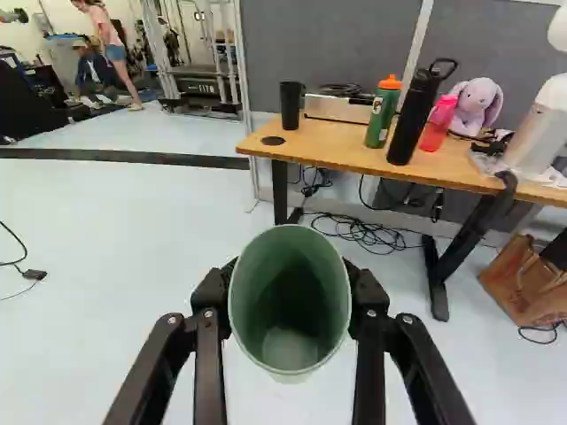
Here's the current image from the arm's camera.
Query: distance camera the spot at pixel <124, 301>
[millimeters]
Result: Looks like 1038 millimeters.
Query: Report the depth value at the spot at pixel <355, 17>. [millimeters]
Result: The spot at pixel <355, 17> sits about 897 millimeters away.
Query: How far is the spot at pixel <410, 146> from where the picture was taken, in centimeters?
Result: Roughly 61.3 centimeters.
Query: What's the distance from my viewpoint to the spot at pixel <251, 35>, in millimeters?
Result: That's 1062 millimeters.
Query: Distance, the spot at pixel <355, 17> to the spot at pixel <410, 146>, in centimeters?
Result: roughly 72.7 centimeters
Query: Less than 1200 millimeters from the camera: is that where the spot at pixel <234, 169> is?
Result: no
